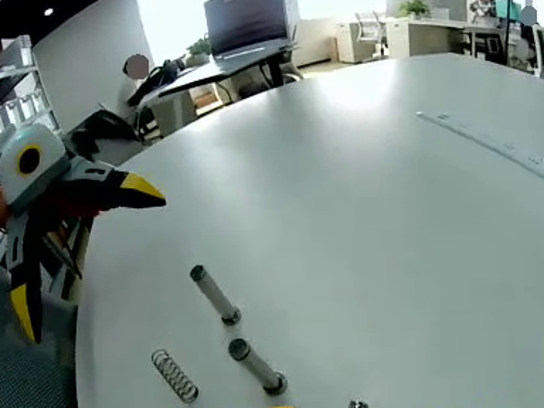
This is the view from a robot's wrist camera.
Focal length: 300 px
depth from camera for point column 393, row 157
The camera is 347 millimeters from point column 393, row 157.
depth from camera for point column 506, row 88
The camera is 509 millimeters from point column 506, row 88.
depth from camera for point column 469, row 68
The camera is 673 millimeters from point column 469, row 68.
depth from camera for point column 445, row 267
The camera is 202 millimeters from point column 445, row 267.
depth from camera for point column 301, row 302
The camera is 220 millimeters from point column 301, row 302.
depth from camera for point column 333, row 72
The camera is 789 millimeters from point column 333, row 72.
